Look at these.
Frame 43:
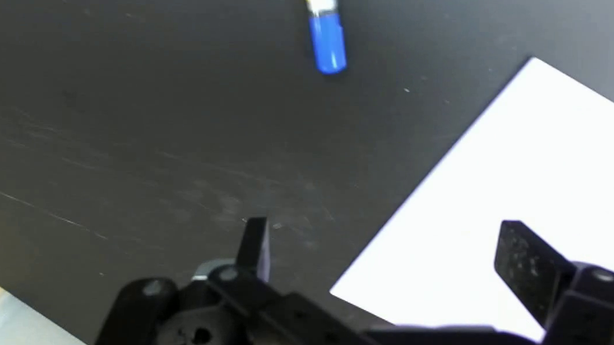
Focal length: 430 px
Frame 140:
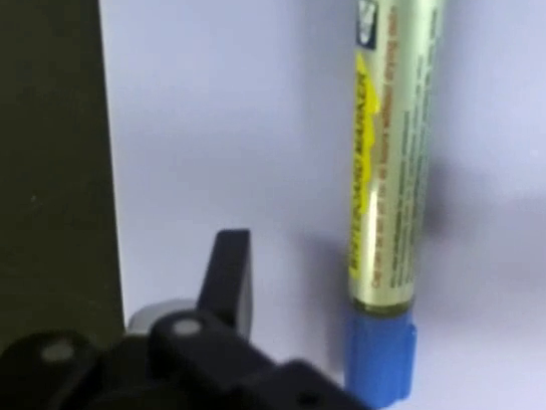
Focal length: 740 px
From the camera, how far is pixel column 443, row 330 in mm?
220 mm.
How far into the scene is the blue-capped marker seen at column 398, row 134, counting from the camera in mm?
171 mm.
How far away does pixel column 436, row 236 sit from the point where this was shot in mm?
202 mm.
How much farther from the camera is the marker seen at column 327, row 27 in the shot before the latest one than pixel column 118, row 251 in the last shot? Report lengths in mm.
56 mm.
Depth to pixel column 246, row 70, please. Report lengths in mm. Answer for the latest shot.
177 mm.
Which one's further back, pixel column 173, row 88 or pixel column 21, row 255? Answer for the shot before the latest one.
Pixel column 21, row 255.
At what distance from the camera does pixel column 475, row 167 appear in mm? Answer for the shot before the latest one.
317 mm.
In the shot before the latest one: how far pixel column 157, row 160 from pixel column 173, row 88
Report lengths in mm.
69 mm.
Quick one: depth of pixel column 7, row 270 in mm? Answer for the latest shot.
211 mm.
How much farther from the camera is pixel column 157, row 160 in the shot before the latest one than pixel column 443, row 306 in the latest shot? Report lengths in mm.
143 mm.
